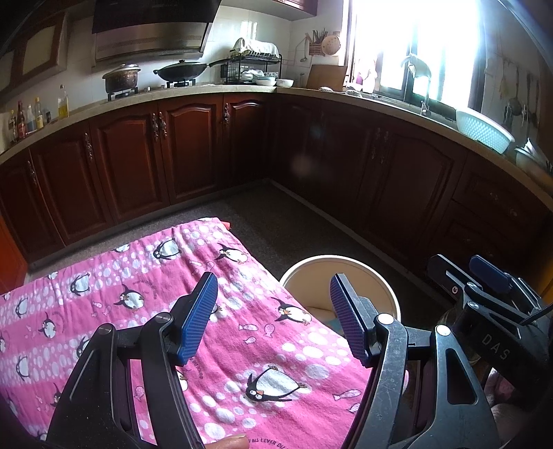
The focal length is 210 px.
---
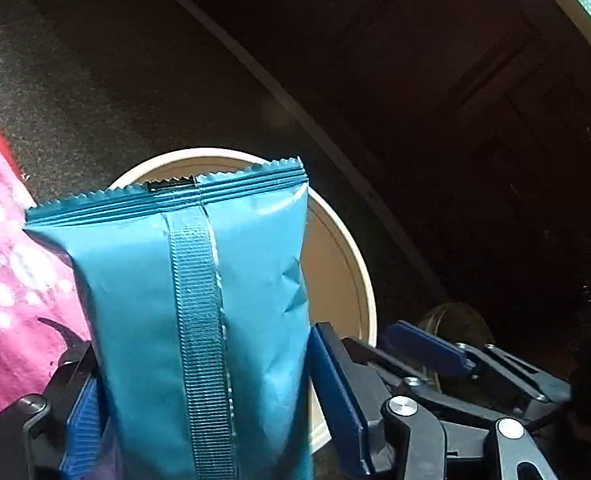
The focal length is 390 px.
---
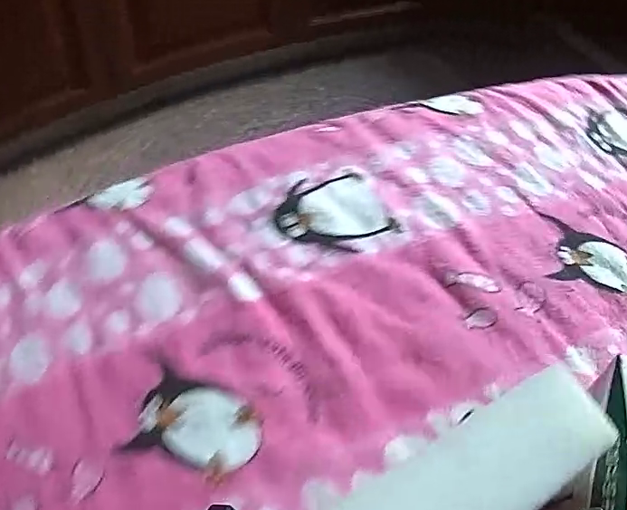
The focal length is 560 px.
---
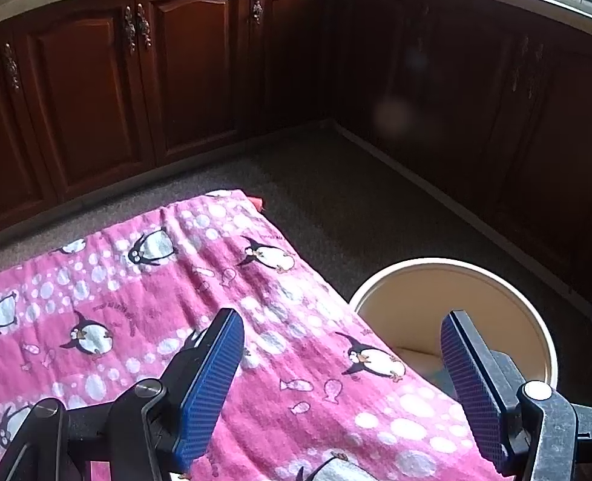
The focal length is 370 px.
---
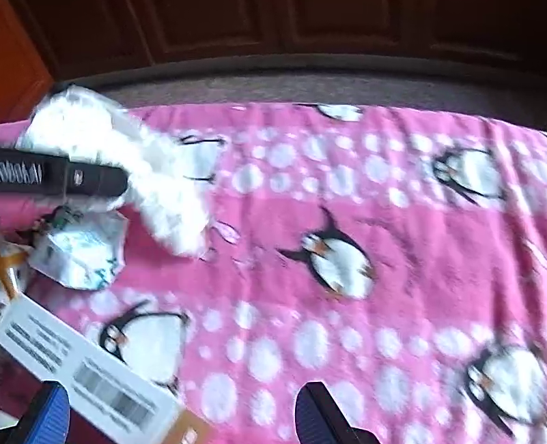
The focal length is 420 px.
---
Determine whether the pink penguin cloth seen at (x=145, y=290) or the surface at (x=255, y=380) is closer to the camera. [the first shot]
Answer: the surface at (x=255, y=380)
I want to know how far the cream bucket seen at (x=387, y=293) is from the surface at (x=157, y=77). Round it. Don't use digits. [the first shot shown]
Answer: one hundred eighty-five centimetres
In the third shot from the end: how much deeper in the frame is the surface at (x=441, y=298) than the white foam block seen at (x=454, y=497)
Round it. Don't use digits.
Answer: eleven centimetres
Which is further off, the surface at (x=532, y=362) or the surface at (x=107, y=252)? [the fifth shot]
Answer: the surface at (x=107, y=252)
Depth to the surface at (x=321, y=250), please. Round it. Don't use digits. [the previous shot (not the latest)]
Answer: one hundred thirteen centimetres
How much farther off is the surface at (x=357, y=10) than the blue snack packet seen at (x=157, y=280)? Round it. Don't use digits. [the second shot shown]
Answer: seventy-two centimetres
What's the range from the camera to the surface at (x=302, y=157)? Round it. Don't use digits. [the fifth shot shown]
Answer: twenty-eight centimetres
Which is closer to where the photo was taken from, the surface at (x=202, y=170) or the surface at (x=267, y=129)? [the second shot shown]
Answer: the surface at (x=202, y=170)
